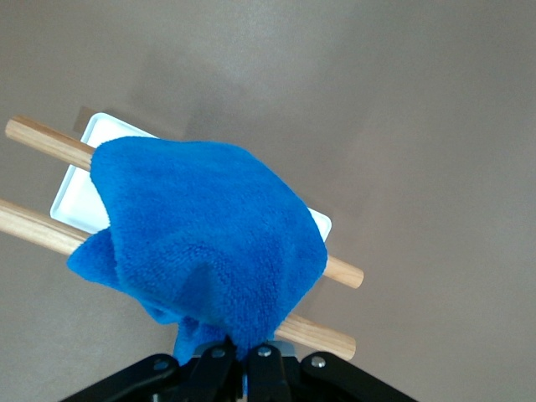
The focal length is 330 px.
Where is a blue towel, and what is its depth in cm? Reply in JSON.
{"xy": [211, 240], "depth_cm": 15.4}
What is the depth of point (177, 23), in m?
0.287
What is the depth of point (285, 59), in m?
0.305
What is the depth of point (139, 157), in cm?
18.3
